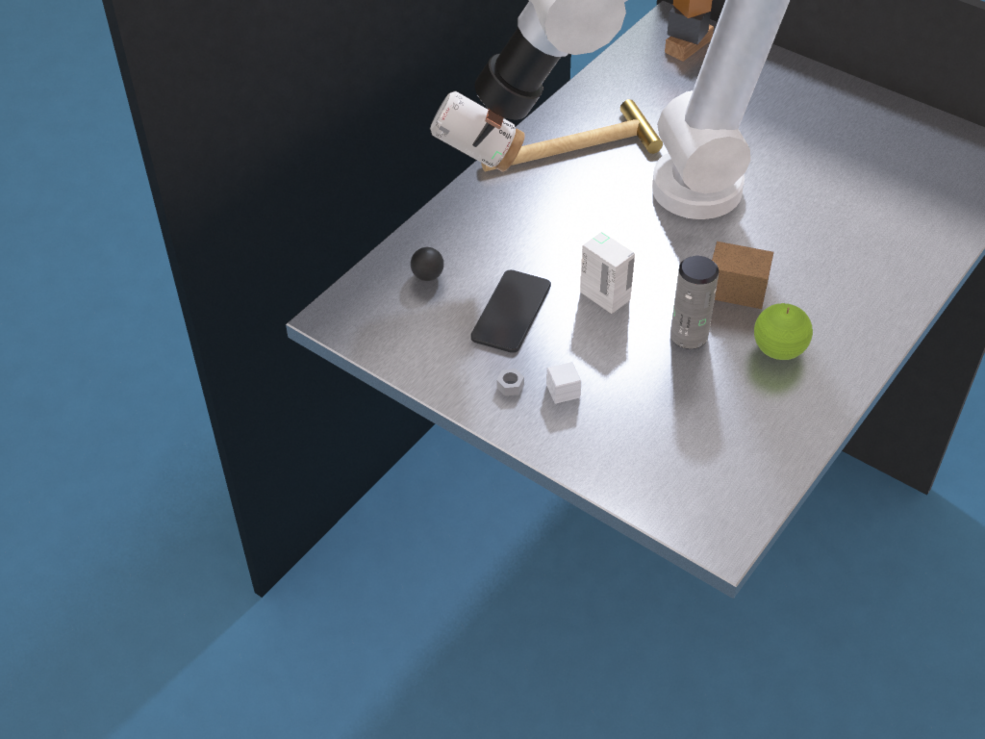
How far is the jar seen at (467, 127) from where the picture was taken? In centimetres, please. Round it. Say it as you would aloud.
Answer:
one hundred eighty-five centimetres
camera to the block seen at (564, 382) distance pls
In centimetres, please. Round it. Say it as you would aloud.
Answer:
one hundred seventy-eight centimetres
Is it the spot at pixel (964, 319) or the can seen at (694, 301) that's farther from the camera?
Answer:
the spot at pixel (964, 319)
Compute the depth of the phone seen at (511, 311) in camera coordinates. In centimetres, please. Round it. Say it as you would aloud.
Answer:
one hundred ninety centimetres
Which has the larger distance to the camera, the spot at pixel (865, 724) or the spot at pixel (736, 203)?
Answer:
the spot at pixel (865, 724)
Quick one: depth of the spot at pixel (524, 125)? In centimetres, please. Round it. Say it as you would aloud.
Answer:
two hundred nineteen centimetres
